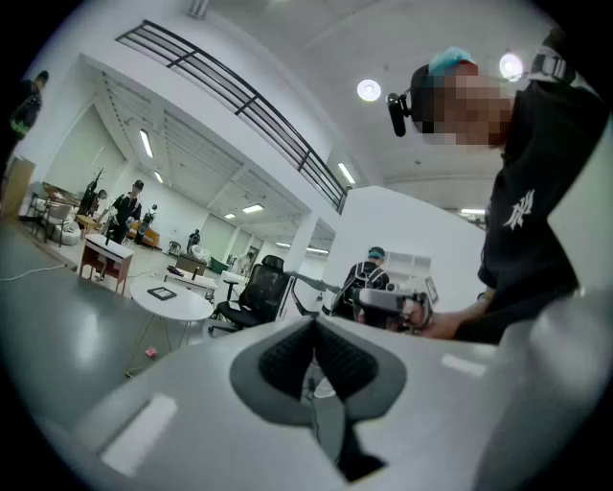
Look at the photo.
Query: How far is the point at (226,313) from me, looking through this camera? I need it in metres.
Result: 1.28m.
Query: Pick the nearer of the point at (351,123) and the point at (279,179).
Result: The point at (279,179) is closer to the camera.
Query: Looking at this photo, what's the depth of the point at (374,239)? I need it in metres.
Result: Close to 2.83m.
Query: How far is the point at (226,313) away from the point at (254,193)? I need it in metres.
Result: 3.09m
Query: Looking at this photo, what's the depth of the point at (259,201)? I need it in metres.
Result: Roughly 3.93m.
